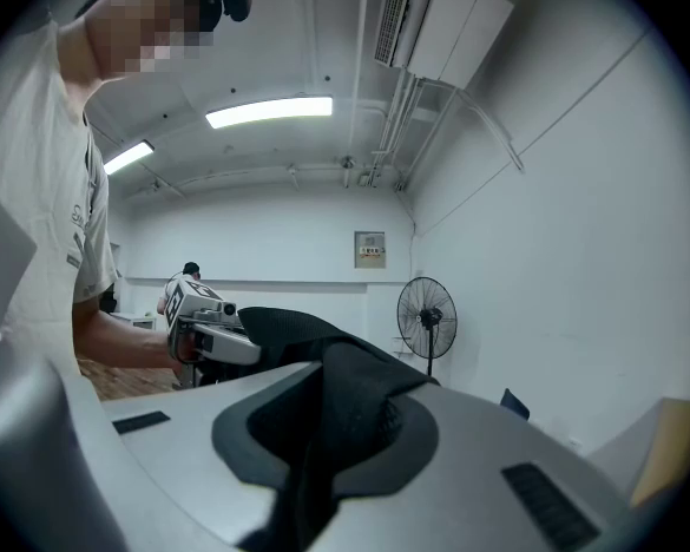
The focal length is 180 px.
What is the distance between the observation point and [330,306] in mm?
2550

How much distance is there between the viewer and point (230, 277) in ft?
7.96

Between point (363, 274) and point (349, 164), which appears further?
point (363, 274)

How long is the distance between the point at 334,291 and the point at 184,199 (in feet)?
11.01

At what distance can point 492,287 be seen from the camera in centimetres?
119.7

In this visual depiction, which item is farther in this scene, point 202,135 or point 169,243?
point 169,243

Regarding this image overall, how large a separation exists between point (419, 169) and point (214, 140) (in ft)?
9.50

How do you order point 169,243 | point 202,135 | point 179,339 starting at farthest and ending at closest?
point 169,243, point 202,135, point 179,339

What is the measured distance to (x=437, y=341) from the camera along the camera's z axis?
5.157 ft

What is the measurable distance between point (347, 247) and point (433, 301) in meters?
1.43

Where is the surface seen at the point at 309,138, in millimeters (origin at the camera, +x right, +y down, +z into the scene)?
(-444, -1804, 1968)

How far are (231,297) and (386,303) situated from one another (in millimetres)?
2355

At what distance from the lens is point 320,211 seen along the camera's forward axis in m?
2.65

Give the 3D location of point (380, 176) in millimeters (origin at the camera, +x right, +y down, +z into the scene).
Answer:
(568, -1563, 2578)

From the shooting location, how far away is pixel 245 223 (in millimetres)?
2532

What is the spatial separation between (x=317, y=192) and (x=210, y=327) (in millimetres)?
2879

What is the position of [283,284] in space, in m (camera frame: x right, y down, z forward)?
(-0.902, 0.131, 2.533)

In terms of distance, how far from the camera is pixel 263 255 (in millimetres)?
2505

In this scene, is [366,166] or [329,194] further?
[329,194]

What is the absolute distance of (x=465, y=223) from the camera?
1.51m

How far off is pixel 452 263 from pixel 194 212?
403.3 centimetres

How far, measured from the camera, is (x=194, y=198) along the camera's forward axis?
252.4cm

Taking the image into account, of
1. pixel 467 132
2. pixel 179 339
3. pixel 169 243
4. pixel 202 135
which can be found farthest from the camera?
pixel 169 243
